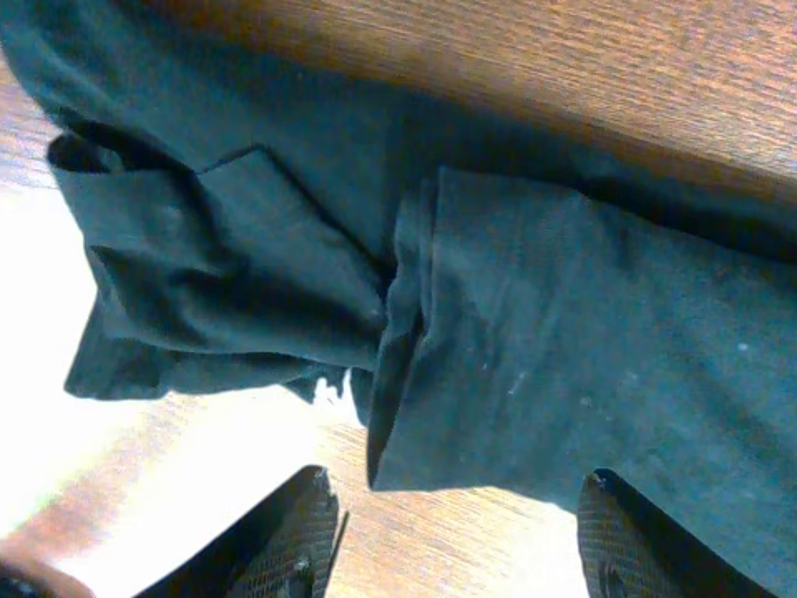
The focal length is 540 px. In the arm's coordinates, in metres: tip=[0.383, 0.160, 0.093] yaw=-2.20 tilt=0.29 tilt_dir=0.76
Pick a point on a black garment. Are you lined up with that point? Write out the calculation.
Black garment: pixel (580, 343)
Spot straight below the gripper: (525, 326)
Error right in the picture ~ 0.016 m
Error up in the picture ~ -0.005 m
Picture right, in the arm's axes = (cos(yaw), sin(yaw)) = (cos(-2.20), sin(-2.20)) = (-0.589, -0.808)
Picture up, in the arm's axes = (-sin(yaw), cos(yaw)) = (0.808, -0.589)
Move = error right * picture right + error up * picture up = 0.016 * (-0.589, -0.808) + (-0.005) * (0.808, -0.589) = (-0.013, -0.010) m
Goal = tip + move = (0.383, 0.160) + (-0.013, -0.010) = (0.370, 0.150) m
Distance to move = sqrt((-0.013)**2 + (-0.010)**2) = 0.016 m
Lined up (within 0.02 m)? 0.016 < 0.02, so yes
